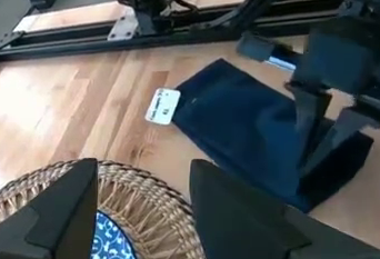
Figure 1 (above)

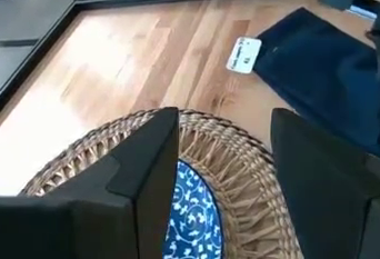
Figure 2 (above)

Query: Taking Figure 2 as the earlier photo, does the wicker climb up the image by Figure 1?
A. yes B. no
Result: B
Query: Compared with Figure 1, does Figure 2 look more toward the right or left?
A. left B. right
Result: A
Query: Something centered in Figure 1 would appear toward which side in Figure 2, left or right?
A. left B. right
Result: B
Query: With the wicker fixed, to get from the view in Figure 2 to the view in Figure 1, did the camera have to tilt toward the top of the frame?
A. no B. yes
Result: B
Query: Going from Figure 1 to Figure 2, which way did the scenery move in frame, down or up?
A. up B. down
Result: A
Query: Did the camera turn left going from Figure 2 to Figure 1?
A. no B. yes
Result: A
